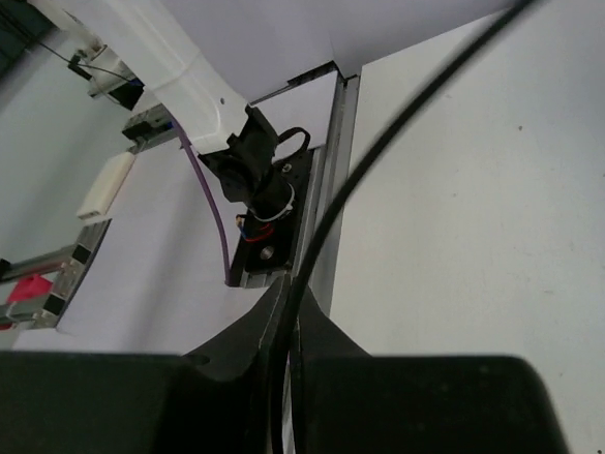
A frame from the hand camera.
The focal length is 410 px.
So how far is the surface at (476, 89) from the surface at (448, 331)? Estimated: 32.0 cm.
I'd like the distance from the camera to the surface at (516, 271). Estimated at 34.8 cm.
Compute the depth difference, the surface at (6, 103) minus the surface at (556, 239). Around 182.3 cm deeper.
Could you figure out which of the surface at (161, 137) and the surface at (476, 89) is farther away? The surface at (161, 137) is deeper.
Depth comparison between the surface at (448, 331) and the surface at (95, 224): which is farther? The surface at (95, 224) sits farther back.
